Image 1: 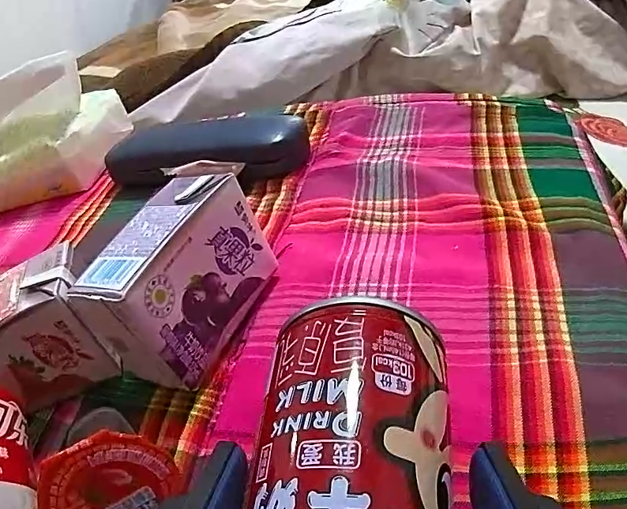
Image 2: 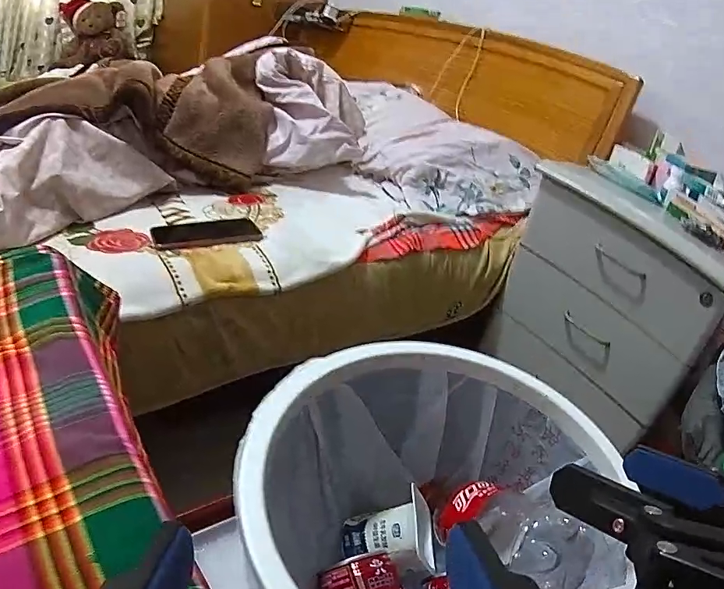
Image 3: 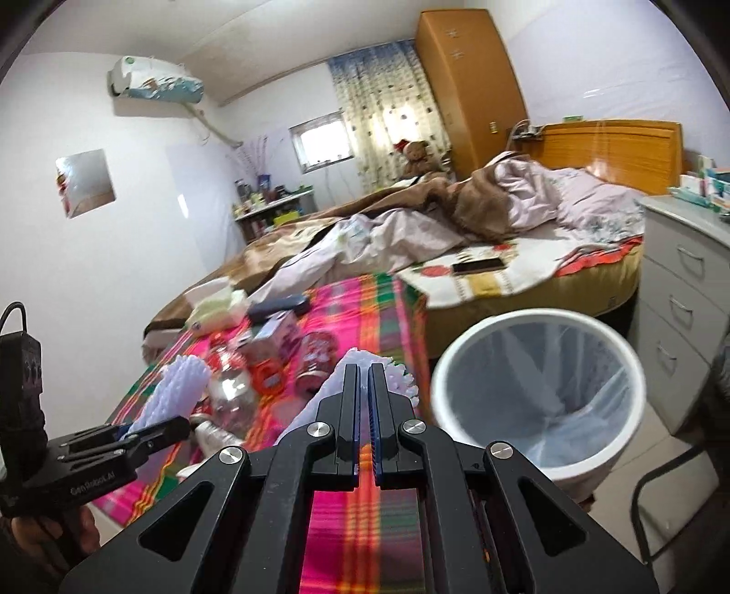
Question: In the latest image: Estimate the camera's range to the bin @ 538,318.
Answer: About 314 mm

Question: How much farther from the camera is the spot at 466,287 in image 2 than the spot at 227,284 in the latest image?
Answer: 284 mm

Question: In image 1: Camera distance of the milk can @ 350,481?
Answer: About 89 mm

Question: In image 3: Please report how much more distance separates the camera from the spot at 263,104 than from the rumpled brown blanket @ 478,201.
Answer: About 1388 mm

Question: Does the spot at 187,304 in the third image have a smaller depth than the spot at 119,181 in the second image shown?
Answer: Nope

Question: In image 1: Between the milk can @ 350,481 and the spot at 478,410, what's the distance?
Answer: About 72 mm

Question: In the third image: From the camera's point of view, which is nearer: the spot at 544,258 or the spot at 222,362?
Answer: The spot at 222,362

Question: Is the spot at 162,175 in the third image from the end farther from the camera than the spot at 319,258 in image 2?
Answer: Nope

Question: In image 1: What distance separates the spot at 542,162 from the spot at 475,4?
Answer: About 427 mm

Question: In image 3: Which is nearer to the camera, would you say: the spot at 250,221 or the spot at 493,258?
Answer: The spot at 493,258

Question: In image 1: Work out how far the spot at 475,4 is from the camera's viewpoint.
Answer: About 560 mm

